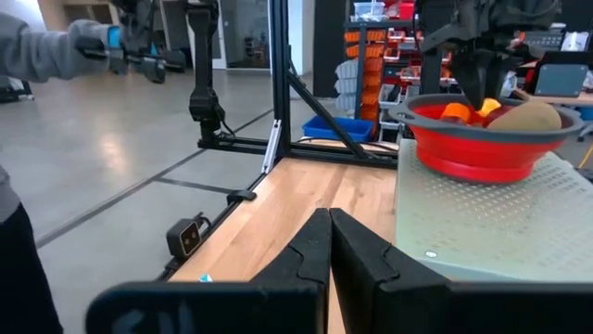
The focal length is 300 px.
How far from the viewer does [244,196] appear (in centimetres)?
64.5

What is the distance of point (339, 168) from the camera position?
0.78 metres

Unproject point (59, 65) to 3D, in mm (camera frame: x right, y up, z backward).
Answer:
(-444, 193, -552)

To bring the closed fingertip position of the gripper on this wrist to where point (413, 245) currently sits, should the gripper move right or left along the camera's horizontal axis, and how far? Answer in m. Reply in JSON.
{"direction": "right", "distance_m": 0.093}

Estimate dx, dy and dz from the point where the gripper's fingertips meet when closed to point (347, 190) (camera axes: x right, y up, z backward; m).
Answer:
(0.102, -0.030, -0.561)

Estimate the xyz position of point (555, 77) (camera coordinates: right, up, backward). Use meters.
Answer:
(1.599, 0.567, -1.835)

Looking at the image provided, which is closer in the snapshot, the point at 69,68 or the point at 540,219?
the point at 540,219

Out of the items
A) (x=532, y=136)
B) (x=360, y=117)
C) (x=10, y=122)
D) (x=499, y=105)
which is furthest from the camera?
(x=10, y=122)

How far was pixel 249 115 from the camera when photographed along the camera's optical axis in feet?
12.98

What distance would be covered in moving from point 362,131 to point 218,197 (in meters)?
1.31

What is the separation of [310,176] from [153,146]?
299.4cm

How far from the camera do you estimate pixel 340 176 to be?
73.3cm

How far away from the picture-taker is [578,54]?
1754 mm

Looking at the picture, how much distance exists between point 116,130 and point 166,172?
1627mm

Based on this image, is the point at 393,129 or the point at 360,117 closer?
the point at 393,129

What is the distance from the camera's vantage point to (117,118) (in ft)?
13.80

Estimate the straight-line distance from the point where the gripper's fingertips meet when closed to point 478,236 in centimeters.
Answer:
23.5

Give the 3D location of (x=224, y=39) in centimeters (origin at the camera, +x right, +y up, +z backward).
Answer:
(-135.8, 240.7, -554.5)

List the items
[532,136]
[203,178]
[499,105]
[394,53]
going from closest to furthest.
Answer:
1. [532,136]
2. [499,105]
3. [394,53]
4. [203,178]

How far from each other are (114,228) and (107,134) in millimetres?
2171

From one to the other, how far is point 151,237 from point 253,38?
181.86 inches

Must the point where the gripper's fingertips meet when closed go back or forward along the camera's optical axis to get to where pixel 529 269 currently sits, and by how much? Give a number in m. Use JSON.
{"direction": "forward", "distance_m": 0.129}

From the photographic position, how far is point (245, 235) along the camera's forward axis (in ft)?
1.74

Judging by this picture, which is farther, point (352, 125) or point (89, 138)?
point (89, 138)

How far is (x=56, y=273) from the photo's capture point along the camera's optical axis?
1.58m

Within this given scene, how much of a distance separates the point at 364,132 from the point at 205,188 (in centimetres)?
140.3

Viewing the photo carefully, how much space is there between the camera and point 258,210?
1.987 ft
